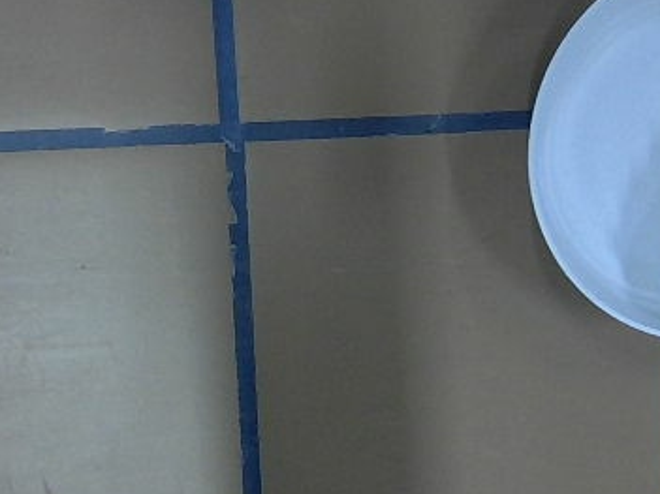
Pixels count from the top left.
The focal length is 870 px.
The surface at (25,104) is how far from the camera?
42.6 cm.
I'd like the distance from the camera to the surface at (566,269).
45.0 cm.
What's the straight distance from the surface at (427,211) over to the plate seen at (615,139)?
10.8 cm.
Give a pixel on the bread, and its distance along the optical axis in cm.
Not in view.
